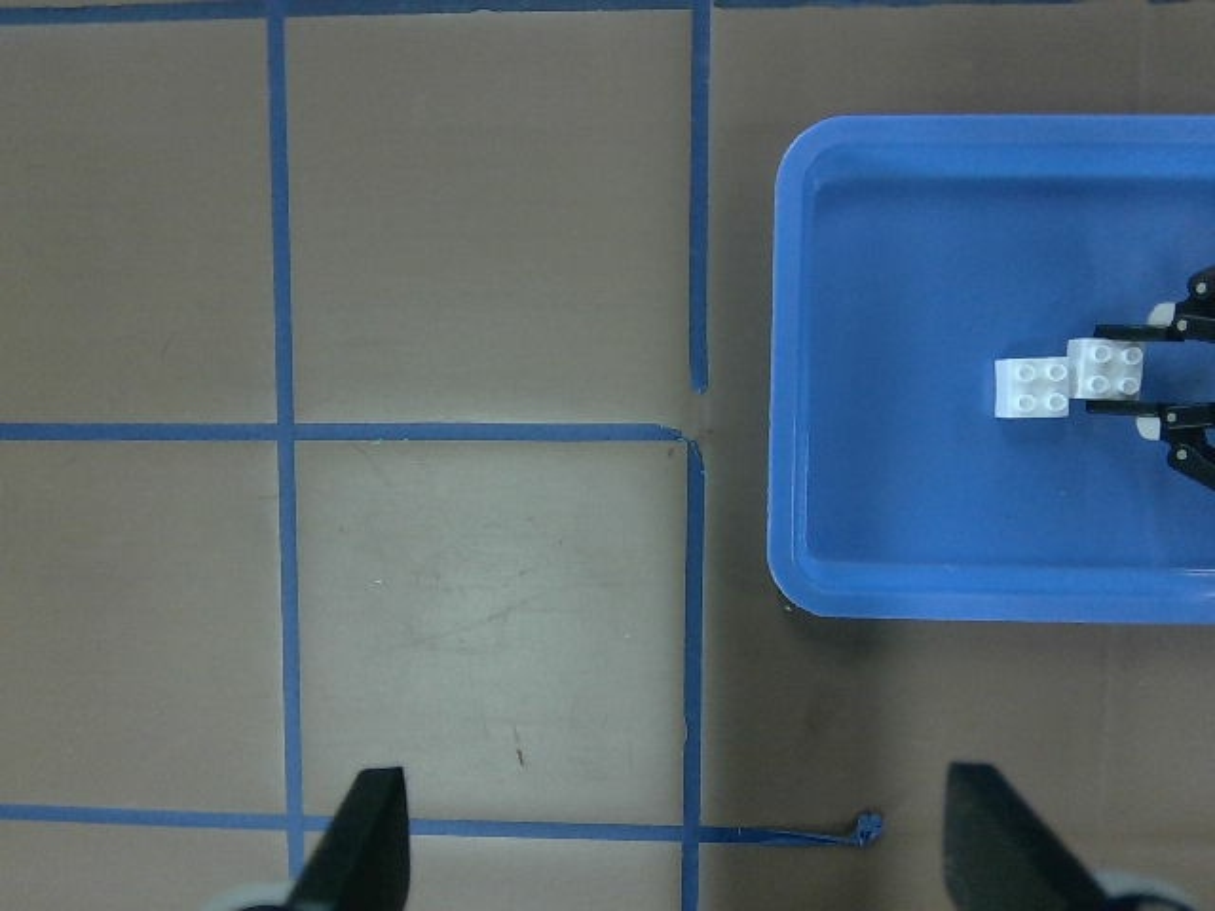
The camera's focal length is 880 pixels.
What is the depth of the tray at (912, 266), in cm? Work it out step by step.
Actual size: about 26.6 cm
Edges: (990, 116), (990, 619)
Apparent size = 619 - 116 = 503 px
Depth = focal length * actual size / apparent size = 880 * 26.6 / 503 = 46.5 cm
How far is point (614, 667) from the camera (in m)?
0.522
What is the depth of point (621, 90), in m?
0.495
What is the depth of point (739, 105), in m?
0.493
